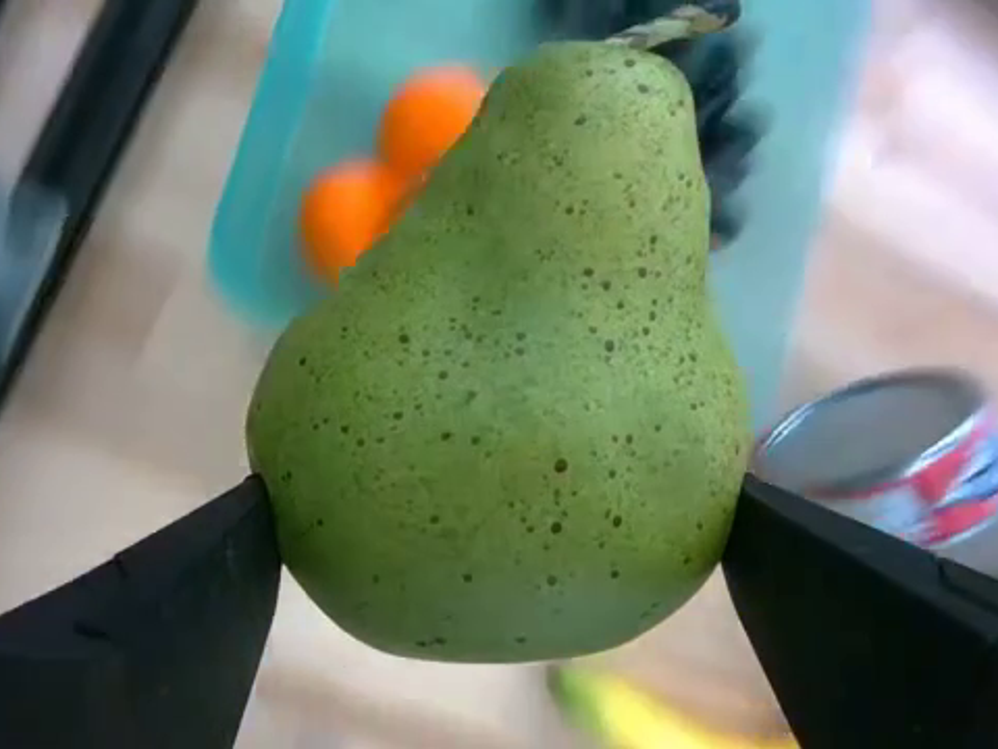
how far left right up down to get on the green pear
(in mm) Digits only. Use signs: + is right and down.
[-2, -29]
